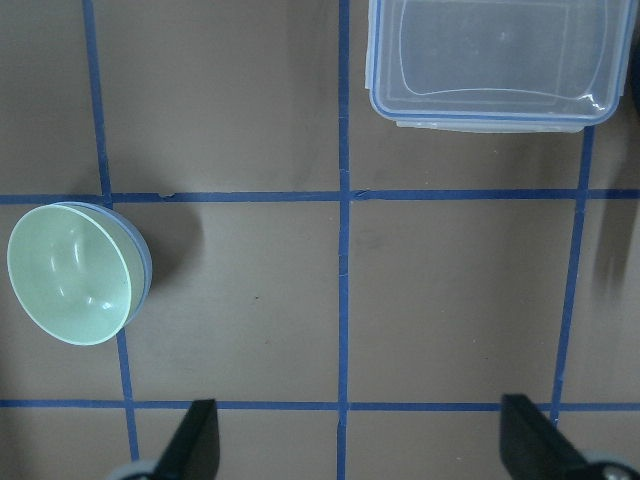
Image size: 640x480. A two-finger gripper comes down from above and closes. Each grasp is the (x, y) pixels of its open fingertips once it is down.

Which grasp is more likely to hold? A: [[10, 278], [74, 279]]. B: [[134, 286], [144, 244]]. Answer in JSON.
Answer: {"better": "A", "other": "finger_hits_object"}

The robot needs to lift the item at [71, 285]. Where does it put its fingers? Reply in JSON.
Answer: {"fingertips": [[89, 275], [128, 335]]}

